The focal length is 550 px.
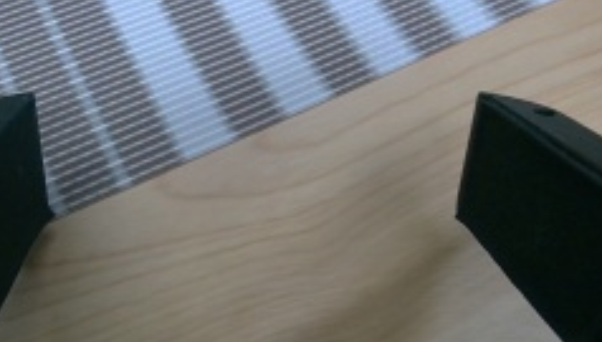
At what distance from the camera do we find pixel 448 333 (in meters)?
0.104

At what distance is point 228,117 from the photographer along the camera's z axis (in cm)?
11.0

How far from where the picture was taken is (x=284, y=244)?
0.339ft

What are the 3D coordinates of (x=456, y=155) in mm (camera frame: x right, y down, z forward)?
(31, -3, 117)

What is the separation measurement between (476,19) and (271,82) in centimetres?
5.2

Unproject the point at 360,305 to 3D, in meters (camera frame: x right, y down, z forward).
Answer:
(0.010, 0.024, 0.102)

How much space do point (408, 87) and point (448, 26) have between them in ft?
0.065

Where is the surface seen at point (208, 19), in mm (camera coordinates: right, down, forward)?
(-20, -33, 117)

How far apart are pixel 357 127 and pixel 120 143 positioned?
0.048 metres

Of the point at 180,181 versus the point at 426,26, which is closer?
the point at 180,181

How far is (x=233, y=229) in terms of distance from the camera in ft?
0.336

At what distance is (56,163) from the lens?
0.327ft

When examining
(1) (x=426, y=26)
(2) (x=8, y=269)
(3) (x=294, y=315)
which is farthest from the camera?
(1) (x=426, y=26)

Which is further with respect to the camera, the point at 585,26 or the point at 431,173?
the point at 585,26

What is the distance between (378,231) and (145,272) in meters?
0.044

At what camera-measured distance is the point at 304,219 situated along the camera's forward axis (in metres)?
0.106

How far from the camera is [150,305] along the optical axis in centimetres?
9.4

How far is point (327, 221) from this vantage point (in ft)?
0.350

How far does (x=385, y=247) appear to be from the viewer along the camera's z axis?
0.107 m

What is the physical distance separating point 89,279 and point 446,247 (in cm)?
6.6

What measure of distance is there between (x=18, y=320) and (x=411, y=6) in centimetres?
10.5

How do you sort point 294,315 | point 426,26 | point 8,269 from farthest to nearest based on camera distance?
point 426,26 → point 294,315 → point 8,269

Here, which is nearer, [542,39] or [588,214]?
[588,214]
